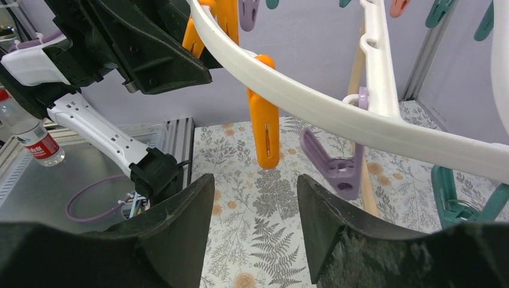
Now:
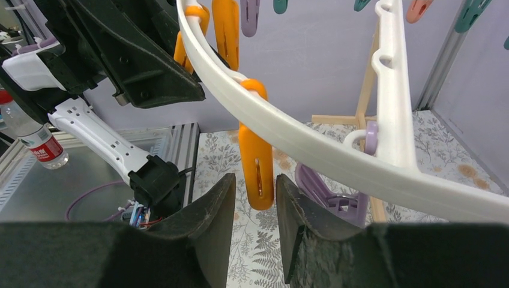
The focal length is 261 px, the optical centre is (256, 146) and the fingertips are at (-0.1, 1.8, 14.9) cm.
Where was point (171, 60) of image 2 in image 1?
[180, 47]
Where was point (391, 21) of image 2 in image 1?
[374, 11]
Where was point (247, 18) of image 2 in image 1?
[244, 13]
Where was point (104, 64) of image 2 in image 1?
[115, 54]
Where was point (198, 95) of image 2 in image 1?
[206, 77]
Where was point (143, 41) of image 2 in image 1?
[153, 30]
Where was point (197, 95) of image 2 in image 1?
[205, 77]
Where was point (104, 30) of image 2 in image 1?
[117, 20]
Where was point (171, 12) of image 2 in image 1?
[178, 4]
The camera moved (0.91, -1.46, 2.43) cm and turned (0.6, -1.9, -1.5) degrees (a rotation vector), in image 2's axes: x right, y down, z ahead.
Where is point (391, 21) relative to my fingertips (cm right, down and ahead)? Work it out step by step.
In image 1: (374, 11)
Lens distortion: small
Corrected for the turn = (374, 11) rotated by (-0.6, 1.9, 1.5) degrees = (387, 16)
Disparity in y = 16 - 21 = -5 px, too small to triangulate
Estimated depth ~ 15.5 cm
Right of the camera ~ 8.1 cm
Down from the camera ~ -7.6 cm
From the fingertips = (right, down, depth) - fingertips = (8.1, -7.6, 15.5) - (-0.1, 1.8, 14.9) = (8.2, -9.4, 0.6) cm
Between the fingers? no
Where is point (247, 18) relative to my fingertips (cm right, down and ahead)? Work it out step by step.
In image 1: (244, 13)
Lens distortion: small
Corrected for the turn = (244, 13) rotated by (-0.6, 1.9, 1.5) degrees = (256, 16)
Disparity in x = 256 - 247 = 9 px, too small to triangulate
Estimated depth ~ 24.8 cm
Right of the camera = (x - centre x) * depth / focal length = (247 - 256) * 24.8 / 261 = -0.9 cm
Down from the camera = (y - centre y) * depth / focal length = (18 - 146) * 24.8 / 261 = -12.2 cm
From the fingertips = (right, down, depth) - fingertips = (-0.9, -12.2, 24.8) - (-0.1, 1.8, 14.9) = (-0.8, -14.0, 9.9) cm
Between the fingers? no
